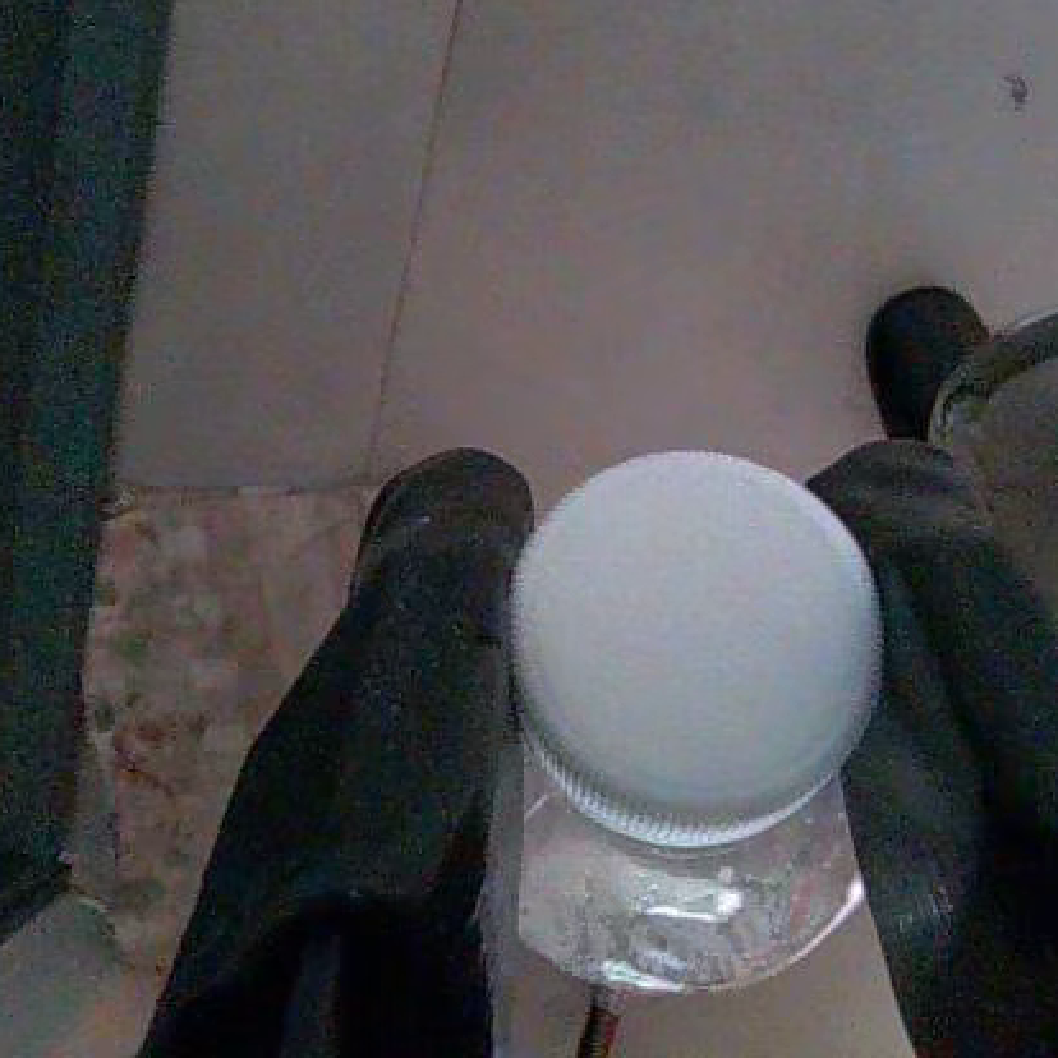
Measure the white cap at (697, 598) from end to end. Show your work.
Actual span: about 2.9 cm
Opposite edges: (697, 453), (697, 844)
Span in the image = 844 - 453 = 391 px
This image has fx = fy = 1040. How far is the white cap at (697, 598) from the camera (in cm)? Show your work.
Distance from the camera = focal length * actual span / span in the image = 1040 * 2.9 / 391 = 7.7 cm
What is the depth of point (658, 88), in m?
0.645
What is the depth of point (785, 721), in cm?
7.3
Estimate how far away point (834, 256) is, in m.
0.640
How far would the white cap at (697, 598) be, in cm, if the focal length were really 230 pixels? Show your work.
Distance from the camera = focal length * actual span / span in the image = 230 * 2.9 / 391 = 1.7 cm
